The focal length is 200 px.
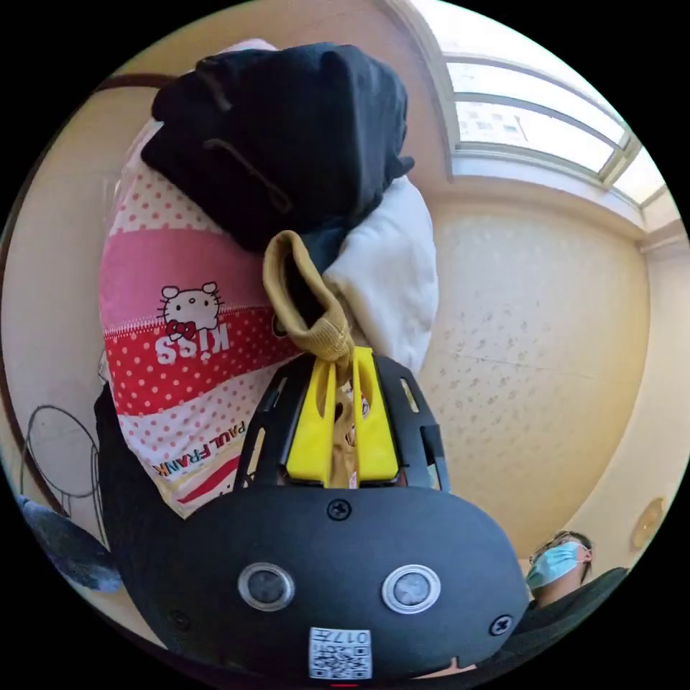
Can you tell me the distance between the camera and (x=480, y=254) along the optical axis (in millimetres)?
1068

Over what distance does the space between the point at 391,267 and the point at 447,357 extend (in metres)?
1.29

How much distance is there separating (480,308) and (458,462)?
1246mm

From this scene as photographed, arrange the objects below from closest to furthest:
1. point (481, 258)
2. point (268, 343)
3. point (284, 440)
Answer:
point (284, 440) < point (268, 343) < point (481, 258)

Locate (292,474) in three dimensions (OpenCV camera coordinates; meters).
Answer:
(-0.019, 0.042, 0.061)

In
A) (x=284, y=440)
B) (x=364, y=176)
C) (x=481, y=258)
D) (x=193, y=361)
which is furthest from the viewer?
(x=481, y=258)

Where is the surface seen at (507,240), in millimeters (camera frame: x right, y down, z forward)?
(1021, -720, 942)

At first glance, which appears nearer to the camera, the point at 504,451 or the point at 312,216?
the point at 312,216

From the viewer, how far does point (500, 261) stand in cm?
100.3

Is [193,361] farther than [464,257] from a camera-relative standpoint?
No

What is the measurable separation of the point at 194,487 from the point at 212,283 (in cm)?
32.4

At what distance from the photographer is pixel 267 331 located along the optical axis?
0.34 meters

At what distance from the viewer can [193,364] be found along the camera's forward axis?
0.23 metres

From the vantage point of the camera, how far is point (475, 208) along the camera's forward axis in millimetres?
1000

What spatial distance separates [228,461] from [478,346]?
143.6 centimetres

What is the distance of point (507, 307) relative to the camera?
3.407ft

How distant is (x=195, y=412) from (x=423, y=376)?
1444mm

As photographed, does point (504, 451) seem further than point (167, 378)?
Yes

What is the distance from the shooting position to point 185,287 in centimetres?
19.5

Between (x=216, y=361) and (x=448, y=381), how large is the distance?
1.45m

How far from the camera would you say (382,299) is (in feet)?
0.74

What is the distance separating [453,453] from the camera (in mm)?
1424

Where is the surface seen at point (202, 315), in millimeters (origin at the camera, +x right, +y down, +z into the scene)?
(-195, -49, 226)
